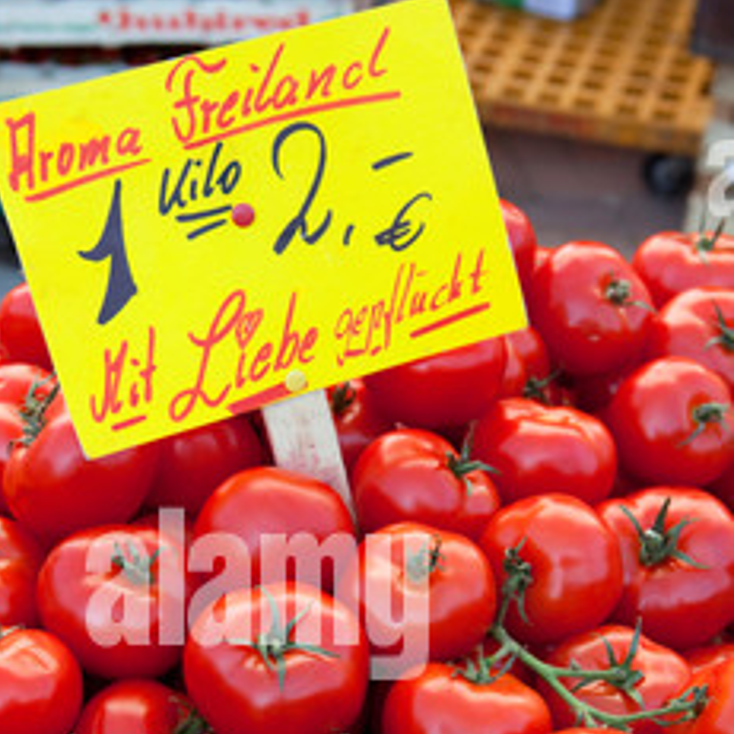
The distance from the camera to the yellow price sign at column 252, row 217 is eighty-four centimetres.
The scene depth at pixel column 287, row 122 is eighty-four centimetres.
The camera sees pixel column 481, row 335 at a depth of eighty-six centimetres.
